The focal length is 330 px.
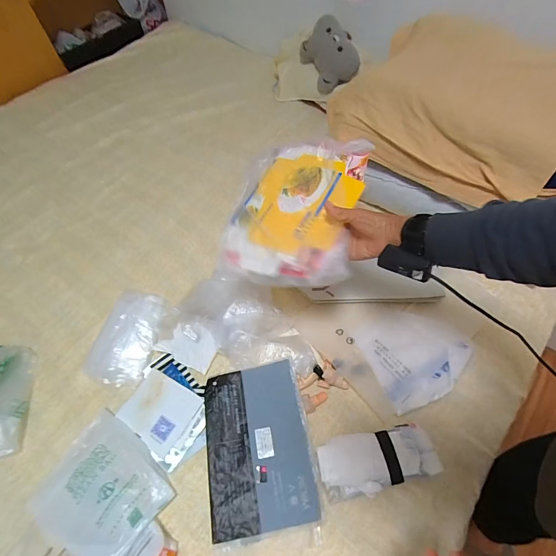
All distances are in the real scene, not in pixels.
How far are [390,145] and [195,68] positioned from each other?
78.8 centimetres

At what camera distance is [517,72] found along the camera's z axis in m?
0.641

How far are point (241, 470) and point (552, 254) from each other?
1.844 ft

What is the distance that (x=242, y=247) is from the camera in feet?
1.873

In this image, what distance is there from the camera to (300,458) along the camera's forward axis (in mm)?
593

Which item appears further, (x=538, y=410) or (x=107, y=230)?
(x=538, y=410)

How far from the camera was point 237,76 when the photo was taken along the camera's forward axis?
3.724 feet

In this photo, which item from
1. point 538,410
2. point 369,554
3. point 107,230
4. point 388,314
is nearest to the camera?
point 369,554

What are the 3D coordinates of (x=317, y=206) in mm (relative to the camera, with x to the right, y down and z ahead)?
(70, -129, 589)

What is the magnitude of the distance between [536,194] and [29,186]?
1.231m

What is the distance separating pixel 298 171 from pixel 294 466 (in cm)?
54.4

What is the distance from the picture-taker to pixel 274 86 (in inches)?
42.42

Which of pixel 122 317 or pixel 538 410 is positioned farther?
pixel 538 410

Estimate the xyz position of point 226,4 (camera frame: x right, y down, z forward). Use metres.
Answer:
(-0.182, -0.957, 1.151)

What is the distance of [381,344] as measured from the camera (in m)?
0.663

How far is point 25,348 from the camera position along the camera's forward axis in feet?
2.246

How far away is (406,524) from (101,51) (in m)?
1.678

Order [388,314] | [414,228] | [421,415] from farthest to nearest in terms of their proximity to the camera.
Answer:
[388,314]
[421,415]
[414,228]

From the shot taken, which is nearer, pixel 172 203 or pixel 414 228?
pixel 414 228

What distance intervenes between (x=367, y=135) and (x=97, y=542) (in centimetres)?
92.0

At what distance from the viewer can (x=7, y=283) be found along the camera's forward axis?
0.777m

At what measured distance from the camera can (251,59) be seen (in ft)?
3.747

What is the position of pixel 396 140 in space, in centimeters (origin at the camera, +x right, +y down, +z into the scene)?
(26.0, -30.2, 72.2)
